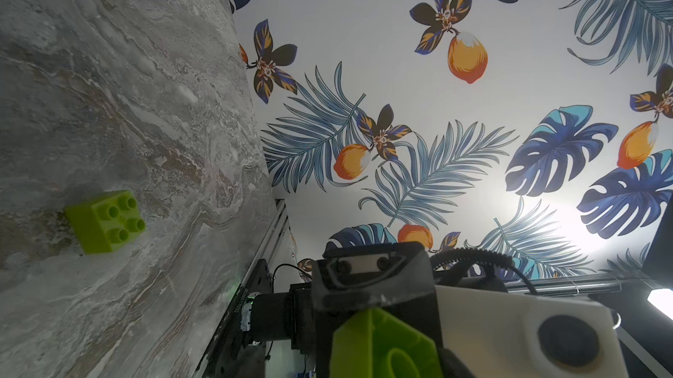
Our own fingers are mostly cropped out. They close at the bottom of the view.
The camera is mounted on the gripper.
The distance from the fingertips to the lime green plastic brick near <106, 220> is 7.3 inches.
